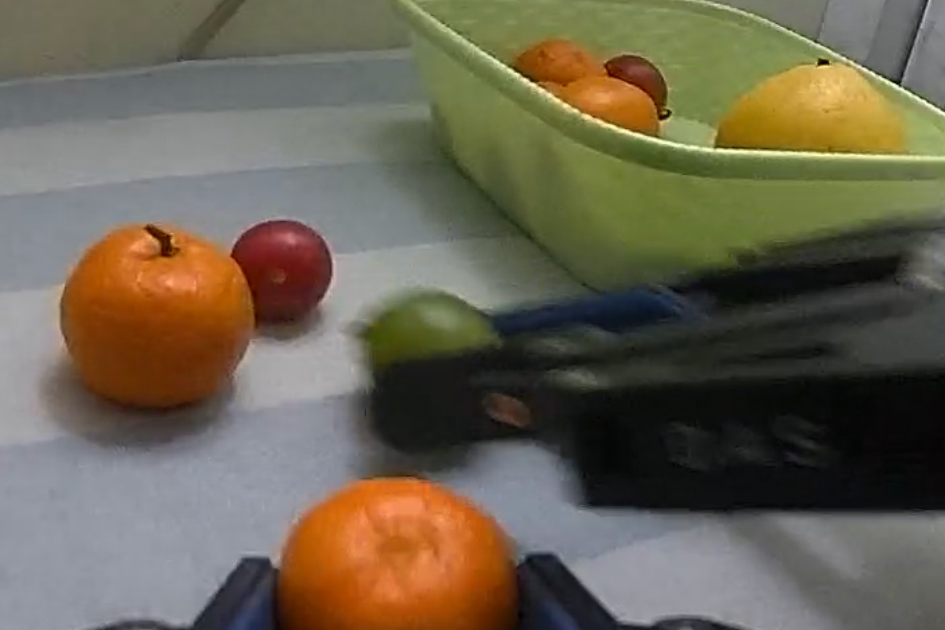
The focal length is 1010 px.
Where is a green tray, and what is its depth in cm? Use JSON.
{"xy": [623, 206], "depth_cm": 25.8}
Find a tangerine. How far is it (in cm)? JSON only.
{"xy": [399, 576], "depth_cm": 13.8}
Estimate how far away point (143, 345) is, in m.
0.201
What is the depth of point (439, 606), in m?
0.137
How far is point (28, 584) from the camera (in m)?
0.170
